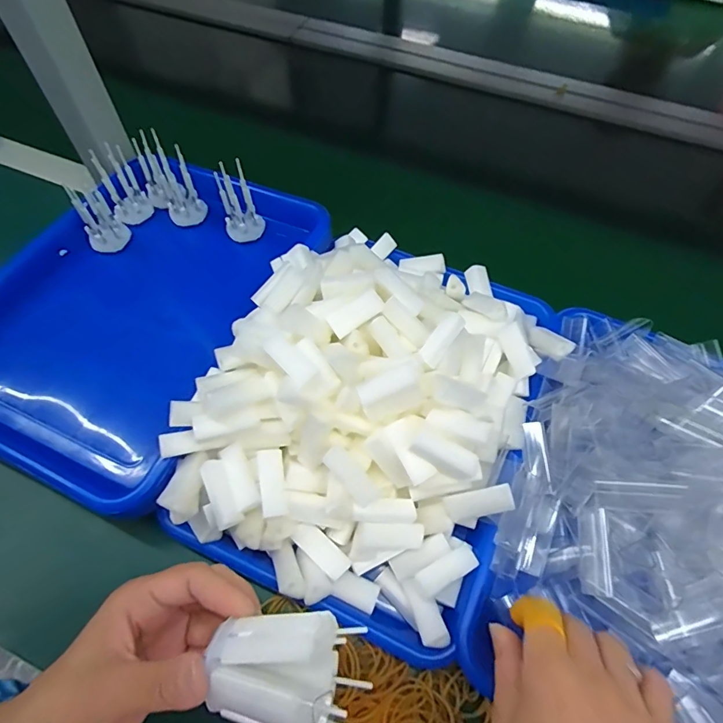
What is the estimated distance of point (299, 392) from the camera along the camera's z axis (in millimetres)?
315

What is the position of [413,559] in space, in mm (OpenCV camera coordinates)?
(38, 145, 335)

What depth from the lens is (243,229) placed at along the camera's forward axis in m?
0.462

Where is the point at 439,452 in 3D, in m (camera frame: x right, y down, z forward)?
(0.054, 0.063, 0.318)

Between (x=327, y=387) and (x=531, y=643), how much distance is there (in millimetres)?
192

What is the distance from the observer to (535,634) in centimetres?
24.9

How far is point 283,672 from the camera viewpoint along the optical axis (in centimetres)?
20.8

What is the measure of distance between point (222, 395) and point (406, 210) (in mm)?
463

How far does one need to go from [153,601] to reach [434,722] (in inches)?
7.82

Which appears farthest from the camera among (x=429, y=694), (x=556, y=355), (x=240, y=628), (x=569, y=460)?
(x=556, y=355)

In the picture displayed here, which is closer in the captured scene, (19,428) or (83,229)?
(19,428)

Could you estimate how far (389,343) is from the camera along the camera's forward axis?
1.253 feet

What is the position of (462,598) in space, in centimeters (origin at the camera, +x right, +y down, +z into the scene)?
(7.1, 16.8, 32.3)

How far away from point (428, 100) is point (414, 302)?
116.1cm

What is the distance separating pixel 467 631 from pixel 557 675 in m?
0.088

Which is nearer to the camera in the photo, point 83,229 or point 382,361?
point 382,361

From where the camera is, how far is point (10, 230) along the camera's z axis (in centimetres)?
58.3

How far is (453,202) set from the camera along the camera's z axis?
659mm

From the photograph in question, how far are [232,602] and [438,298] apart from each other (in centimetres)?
28.8

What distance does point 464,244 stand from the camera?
0.656 metres

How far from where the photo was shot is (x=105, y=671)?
22.1 cm

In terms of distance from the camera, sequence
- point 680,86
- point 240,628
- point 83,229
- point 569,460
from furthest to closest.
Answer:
point 680,86 → point 83,229 → point 569,460 → point 240,628

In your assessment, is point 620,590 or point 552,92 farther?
point 552,92
